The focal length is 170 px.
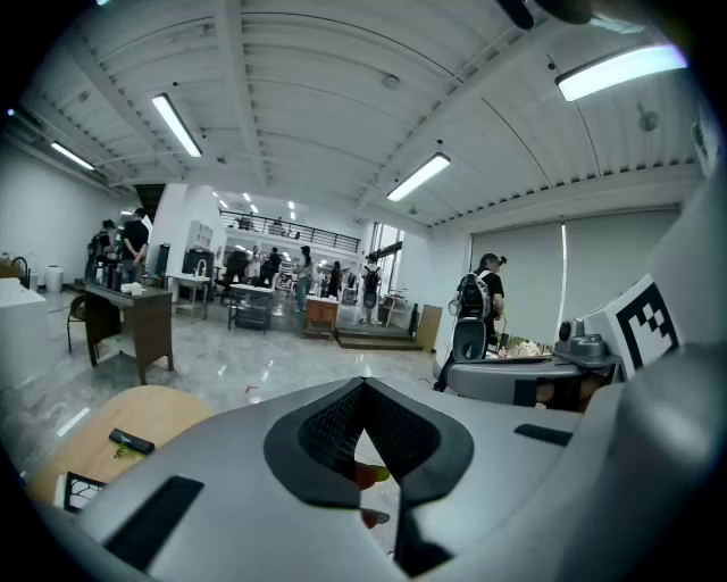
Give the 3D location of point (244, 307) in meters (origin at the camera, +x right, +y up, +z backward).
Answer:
(-2.169, -0.263, -2.832)

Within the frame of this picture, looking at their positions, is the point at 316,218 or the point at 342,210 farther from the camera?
the point at 316,218

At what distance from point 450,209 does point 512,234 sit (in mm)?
1280

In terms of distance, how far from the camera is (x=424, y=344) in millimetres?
3403

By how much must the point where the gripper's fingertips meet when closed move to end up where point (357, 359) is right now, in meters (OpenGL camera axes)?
(-0.070, -0.942, -2.359)

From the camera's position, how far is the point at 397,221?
11.677ft

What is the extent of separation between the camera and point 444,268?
3.368 m

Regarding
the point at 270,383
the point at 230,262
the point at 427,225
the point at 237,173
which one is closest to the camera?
the point at 270,383

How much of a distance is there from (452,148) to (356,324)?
340.9cm

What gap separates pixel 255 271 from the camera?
3.594 m

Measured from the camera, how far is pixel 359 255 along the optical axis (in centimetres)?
454.8

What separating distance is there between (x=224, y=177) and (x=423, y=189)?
3.690m

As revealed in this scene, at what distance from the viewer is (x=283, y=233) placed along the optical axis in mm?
4173

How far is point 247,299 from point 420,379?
3.219 metres

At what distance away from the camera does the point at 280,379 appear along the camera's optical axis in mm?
1580

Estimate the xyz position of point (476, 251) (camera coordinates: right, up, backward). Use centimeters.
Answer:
(232.4, 84.1, -303.6)

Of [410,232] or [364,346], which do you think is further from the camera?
[410,232]

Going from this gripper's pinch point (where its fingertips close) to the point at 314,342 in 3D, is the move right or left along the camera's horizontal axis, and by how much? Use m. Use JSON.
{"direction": "left", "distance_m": 0.830}

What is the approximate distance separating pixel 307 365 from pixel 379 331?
5.691ft

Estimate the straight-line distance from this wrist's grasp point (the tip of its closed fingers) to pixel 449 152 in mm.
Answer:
2608

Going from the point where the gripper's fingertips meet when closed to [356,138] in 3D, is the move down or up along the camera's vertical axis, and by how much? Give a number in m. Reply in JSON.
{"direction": "up", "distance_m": 1.979}

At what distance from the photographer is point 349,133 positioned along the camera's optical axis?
1631 mm

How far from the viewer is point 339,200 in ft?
10.402

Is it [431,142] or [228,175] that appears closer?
[431,142]

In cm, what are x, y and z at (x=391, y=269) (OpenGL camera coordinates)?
(78.5, 61.5, -443.2)

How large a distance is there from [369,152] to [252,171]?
6.945 feet

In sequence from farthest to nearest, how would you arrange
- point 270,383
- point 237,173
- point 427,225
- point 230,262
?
point 427,225 > point 230,262 > point 237,173 > point 270,383
